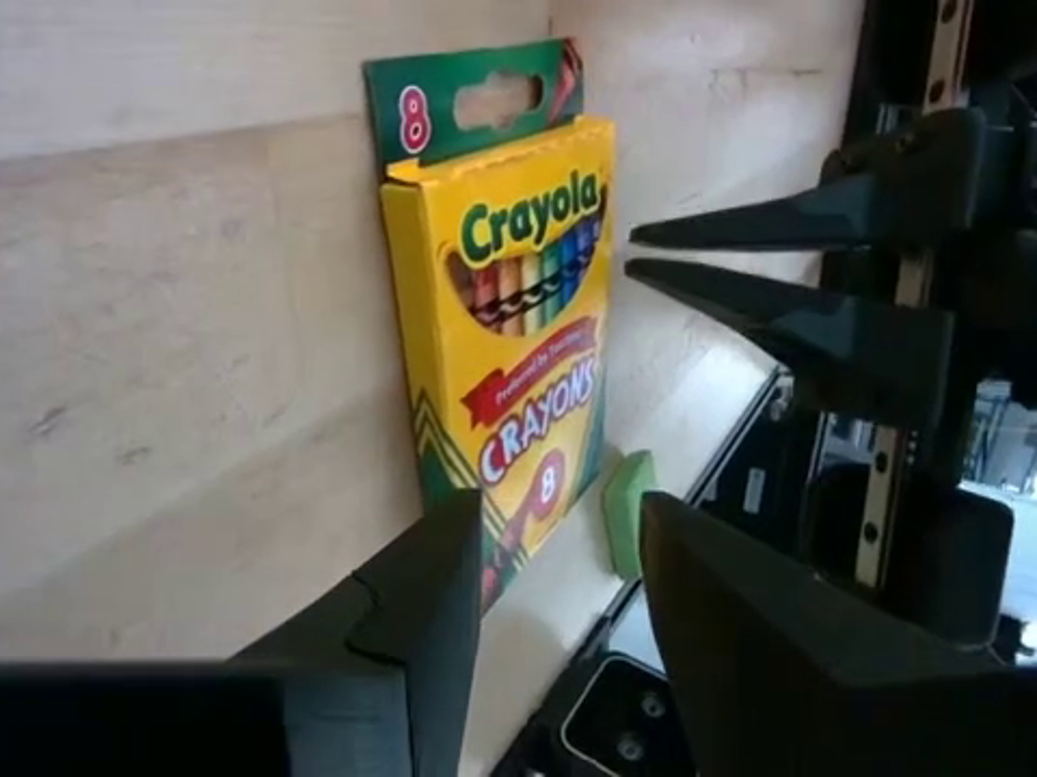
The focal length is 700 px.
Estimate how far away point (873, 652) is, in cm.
5.9
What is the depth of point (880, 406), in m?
0.17
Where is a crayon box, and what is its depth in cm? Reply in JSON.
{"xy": [495, 191], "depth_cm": 12.3}
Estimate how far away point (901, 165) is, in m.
0.16
